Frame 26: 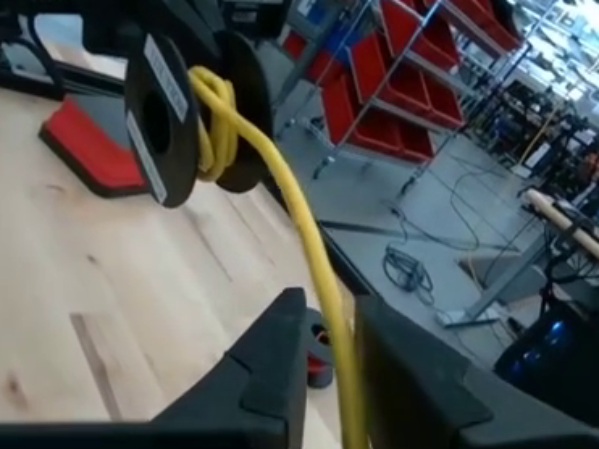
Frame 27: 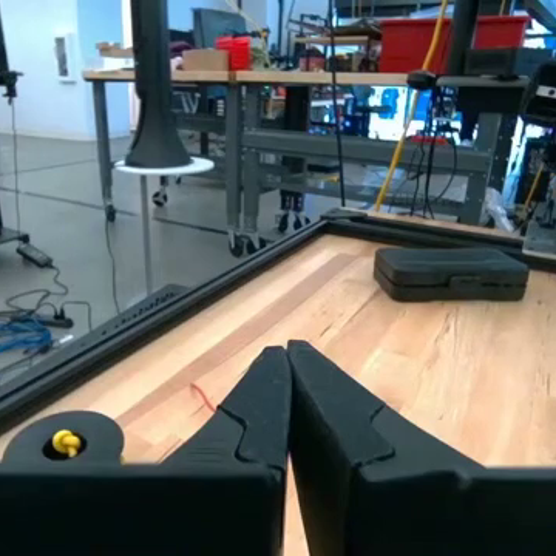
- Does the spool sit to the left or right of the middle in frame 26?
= left
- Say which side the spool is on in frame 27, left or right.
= left
